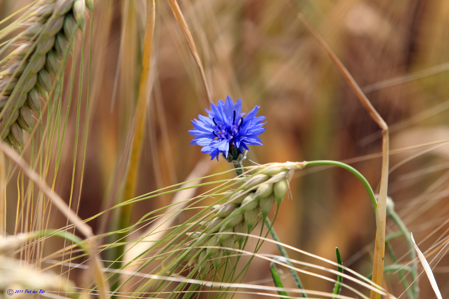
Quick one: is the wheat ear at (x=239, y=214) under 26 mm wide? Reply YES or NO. YES
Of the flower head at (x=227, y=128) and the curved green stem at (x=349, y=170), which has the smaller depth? the curved green stem
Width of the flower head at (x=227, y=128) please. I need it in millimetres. 33 mm
